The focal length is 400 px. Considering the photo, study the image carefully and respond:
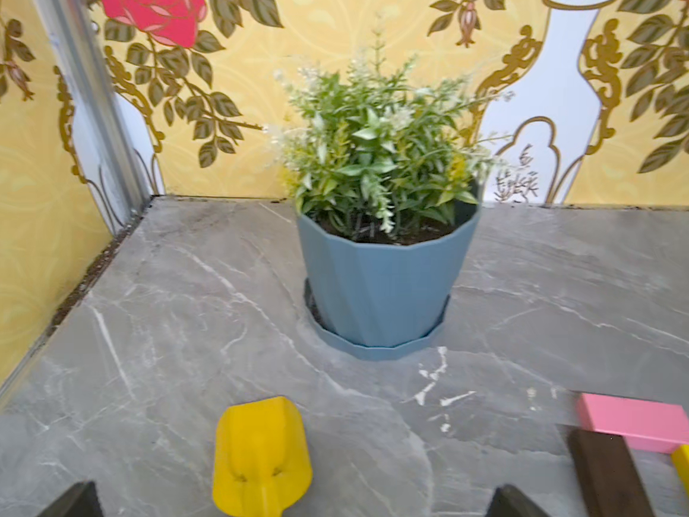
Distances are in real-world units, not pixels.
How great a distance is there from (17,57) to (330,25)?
1.084 feet

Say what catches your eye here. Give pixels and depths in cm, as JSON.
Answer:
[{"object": "yellow toy scoop", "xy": [261, 466], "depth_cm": 24.5}]

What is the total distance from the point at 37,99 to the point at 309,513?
47.3cm

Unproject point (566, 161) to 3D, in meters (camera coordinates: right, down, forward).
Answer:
(0.259, -0.107, 0.529)

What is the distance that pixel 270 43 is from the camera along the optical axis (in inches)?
18.02

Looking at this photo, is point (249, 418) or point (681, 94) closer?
point (249, 418)

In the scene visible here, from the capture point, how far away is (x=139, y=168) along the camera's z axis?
1.796 feet

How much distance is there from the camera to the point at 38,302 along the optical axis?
1.328 feet

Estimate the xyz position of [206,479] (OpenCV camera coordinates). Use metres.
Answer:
(-0.097, 0.145, 0.261)

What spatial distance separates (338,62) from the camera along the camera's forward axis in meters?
0.470

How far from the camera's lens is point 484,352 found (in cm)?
35.4

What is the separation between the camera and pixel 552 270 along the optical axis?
0.436m

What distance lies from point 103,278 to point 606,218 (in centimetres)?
57.4

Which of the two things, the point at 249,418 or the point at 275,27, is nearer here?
the point at 249,418

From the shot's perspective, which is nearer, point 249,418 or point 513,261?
point 249,418

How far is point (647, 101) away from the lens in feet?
1.604

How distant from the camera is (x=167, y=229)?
485 mm

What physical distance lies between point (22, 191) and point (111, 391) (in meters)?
0.237
